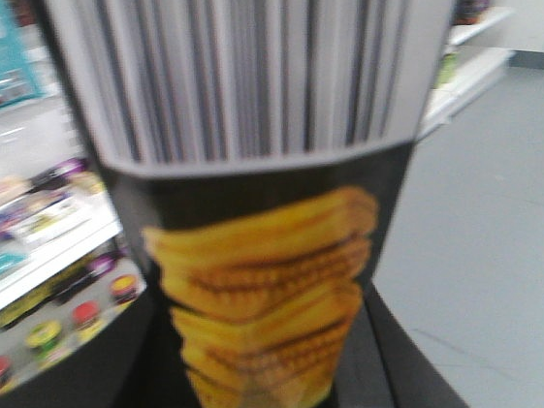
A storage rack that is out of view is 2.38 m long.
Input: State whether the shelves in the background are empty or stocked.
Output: Stocked
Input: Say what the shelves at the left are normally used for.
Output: Holding and displaying goods
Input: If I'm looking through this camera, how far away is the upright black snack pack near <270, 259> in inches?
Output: Roughly 2.6 inches
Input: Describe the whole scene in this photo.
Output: A black pack with a pale ridged upper part and a picture of wavy orange-yellow crisps fills the middle of the view, close to the camera. Behind it, out of focus, are white shelves on the left with colourful goods on them, including some with red and green tops. A plain grey floor stretches away on the right, with more shelving at the top.
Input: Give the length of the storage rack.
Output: 2.38 m
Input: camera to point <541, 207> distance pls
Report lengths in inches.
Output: Roughly 70.9 inches
